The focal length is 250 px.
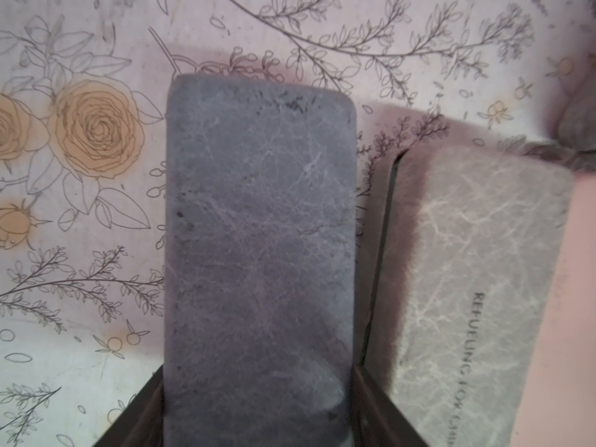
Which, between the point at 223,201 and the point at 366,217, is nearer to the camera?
the point at 223,201

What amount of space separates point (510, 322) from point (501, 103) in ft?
0.328

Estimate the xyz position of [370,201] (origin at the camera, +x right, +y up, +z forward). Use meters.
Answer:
(0.035, 0.010, 0.128)

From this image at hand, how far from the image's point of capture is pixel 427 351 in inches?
4.09

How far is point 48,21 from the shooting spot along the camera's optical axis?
95 mm

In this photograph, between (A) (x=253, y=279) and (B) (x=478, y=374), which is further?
(B) (x=478, y=374)

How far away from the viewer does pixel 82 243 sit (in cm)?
10.4

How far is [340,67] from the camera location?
0.401 ft

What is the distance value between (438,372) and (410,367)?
1.3 centimetres

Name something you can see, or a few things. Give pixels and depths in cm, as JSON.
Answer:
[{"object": "dark case", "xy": [257, 232], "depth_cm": 8.1}]

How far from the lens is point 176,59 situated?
107 mm

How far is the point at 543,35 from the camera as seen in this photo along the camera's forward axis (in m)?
0.141

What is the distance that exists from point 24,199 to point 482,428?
22.1cm

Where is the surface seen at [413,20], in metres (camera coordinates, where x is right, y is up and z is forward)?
(0.053, 0.089, 0.128)

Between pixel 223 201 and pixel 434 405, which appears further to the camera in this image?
pixel 434 405

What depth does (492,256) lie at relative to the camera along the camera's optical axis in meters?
0.105

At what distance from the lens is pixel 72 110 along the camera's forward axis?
9.9 cm

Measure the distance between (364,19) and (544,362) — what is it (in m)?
0.201
